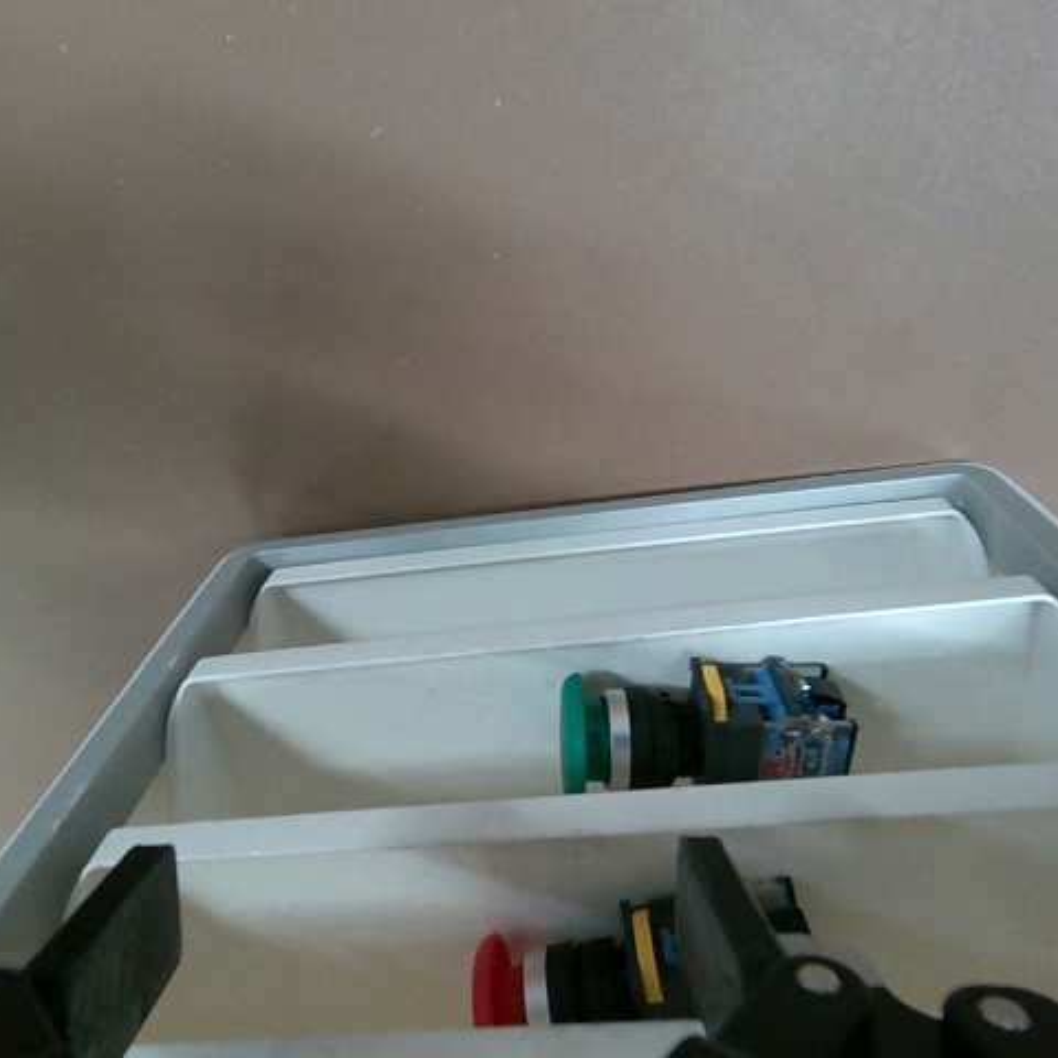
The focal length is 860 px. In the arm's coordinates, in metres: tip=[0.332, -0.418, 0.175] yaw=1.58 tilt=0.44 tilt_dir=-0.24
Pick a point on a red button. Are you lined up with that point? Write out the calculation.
Red button: at (596, 984)
Where the gripper would land: (506, 468)
Offset right in the picture ≈ 0.034 m
Offset up in the picture ≈ -0.037 m
Picture right, in the arm's axes = (cos(yaw), sin(yaw)) = (cos(1.58), sin(1.58)) = (-0.009, 1.000)
Picture up, in the arm's axes = (-sin(yaw), cos(yaw)) = (-1.000, -0.009)
Move = offset right * picture right + offset up * picture up = 0.034 * (-0.009, 1.000) + (-0.037) * (-1.000, -0.009) = (0.037, 0.034) m
Target = tip + move = (0.332, -0.418) + (0.037, 0.034) = (0.369, -0.384) m
Distance to move = sqrt(0.037^2 + 0.034^2) = 0.050 m
Lined up (within 0.02 m)? 0.050 >= 0.02, so no
